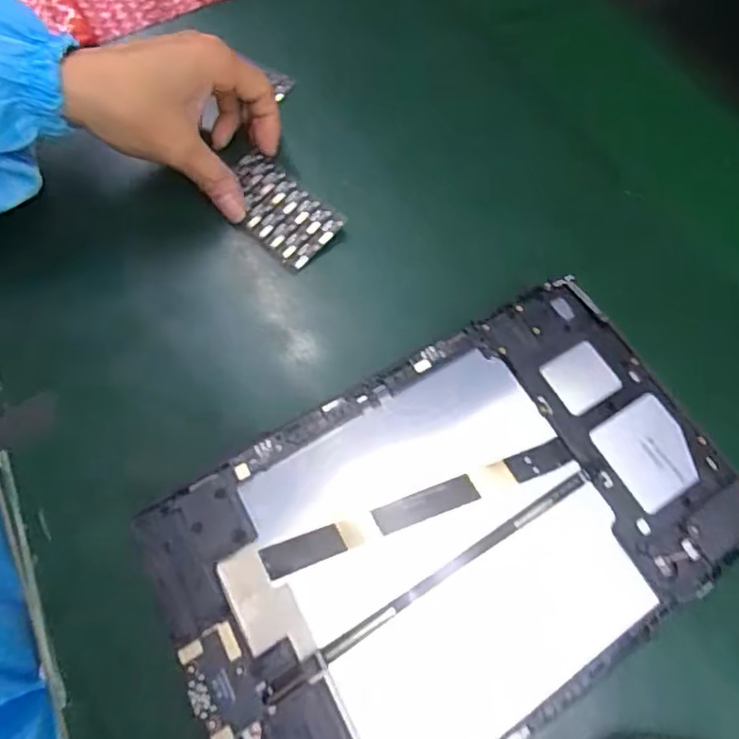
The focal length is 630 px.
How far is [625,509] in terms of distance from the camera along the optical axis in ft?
0.944

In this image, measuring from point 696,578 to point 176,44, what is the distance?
0.350 meters

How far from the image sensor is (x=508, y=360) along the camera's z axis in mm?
311

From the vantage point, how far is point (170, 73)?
0.987ft

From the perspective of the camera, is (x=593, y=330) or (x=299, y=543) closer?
(x=299, y=543)

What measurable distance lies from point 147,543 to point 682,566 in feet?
0.743

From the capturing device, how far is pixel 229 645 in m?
0.269

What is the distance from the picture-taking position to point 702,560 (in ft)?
0.916

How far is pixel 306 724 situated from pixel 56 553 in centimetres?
13.7

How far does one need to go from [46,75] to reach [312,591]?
26.6cm

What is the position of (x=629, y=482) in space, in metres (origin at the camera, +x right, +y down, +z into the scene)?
(0.119, 0.048, 0.292)

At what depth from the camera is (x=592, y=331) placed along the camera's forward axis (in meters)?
0.316

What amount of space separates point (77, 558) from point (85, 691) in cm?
5.2

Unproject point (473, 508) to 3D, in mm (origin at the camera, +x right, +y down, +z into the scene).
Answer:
(47, 58, 291)

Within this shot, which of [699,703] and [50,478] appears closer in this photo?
[699,703]

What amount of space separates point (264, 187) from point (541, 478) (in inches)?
8.94

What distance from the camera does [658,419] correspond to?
0.991 feet

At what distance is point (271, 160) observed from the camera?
37.1 cm

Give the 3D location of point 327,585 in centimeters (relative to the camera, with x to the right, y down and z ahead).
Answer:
(-1.6, 8.7, 28.4)

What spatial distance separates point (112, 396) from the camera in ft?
1.099

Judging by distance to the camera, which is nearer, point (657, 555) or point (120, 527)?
point (657, 555)
